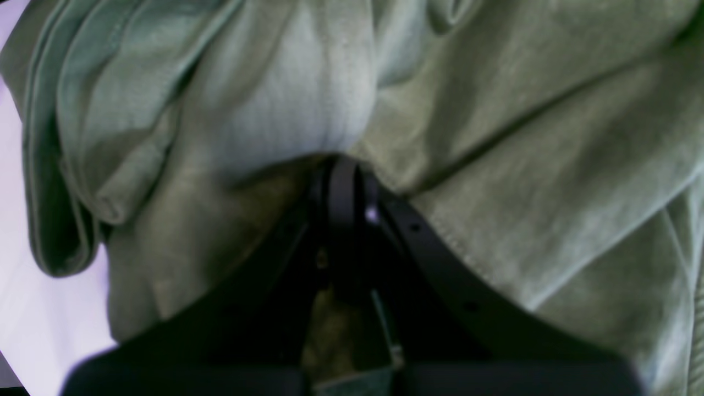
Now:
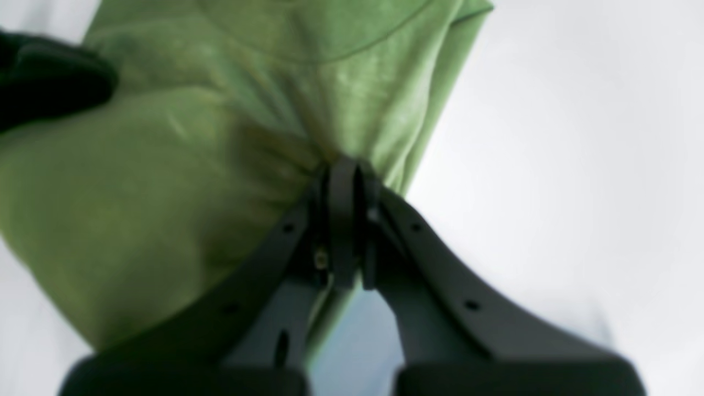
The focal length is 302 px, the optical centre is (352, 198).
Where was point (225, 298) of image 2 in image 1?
on the gripper
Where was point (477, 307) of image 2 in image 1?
on the gripper
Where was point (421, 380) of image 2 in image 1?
on the gripper
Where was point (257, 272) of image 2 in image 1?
on the gripper
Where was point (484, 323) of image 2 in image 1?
on the gripper
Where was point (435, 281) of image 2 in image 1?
on the gripper
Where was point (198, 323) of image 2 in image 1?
on the gripper
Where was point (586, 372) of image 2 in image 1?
on the gripper
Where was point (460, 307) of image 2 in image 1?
on the gripper
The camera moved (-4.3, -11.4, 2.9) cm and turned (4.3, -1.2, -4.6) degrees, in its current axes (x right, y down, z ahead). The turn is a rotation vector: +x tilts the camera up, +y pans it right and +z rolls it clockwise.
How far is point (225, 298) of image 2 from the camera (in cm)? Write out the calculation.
Same point in image 1: it moves with the camera, so can't triangulate
Depth by eye: about 6.2 cm
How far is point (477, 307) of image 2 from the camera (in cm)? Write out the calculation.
Same point in image 1: it moves with the camera, so can't triangulate
Depth by eye: about 5.9 cm
